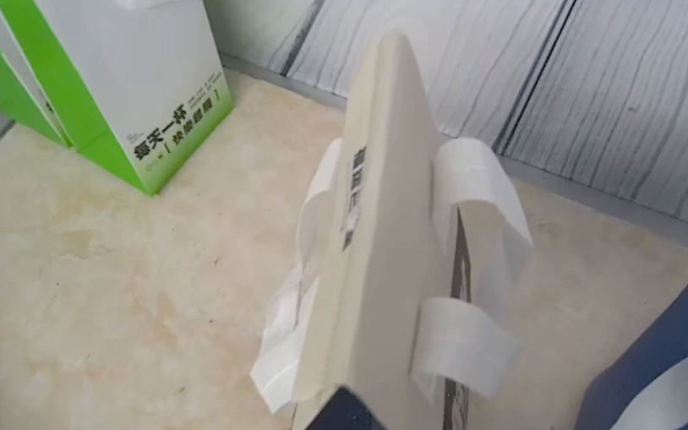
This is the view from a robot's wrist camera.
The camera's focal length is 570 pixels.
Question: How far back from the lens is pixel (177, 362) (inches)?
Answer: 16.8 inches.

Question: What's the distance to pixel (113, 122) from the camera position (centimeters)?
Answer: 43.1 centimeters.

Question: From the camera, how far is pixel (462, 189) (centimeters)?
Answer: 21.2 centimeters.

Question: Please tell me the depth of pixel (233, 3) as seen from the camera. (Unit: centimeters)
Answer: 52.7 centimeters.

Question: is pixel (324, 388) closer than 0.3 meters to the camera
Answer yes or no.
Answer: Yes.

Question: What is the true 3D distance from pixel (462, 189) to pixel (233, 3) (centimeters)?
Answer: 38.4 centimeters.

